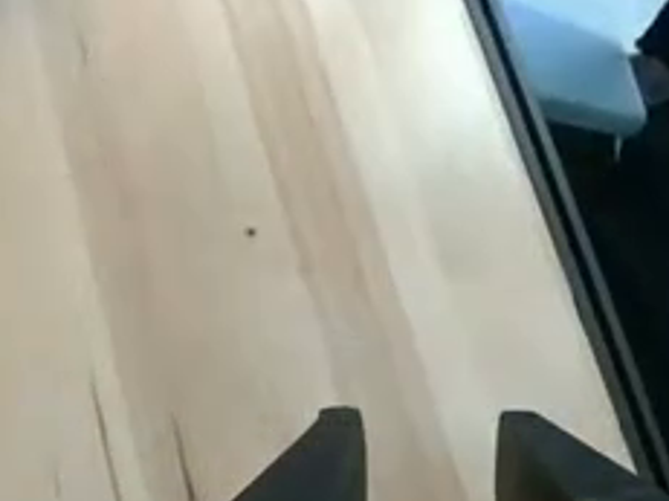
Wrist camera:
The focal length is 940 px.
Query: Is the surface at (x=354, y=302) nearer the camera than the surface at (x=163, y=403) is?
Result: No.
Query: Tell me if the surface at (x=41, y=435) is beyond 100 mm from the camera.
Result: Yes.
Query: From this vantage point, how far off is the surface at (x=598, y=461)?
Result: 88 mm, roughly.
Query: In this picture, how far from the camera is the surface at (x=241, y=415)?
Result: I'd say 155 mm.
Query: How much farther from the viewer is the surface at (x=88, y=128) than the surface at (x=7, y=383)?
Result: It's 33 mm farther away.
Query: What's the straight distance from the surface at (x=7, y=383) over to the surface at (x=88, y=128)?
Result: Just about 50 mm.
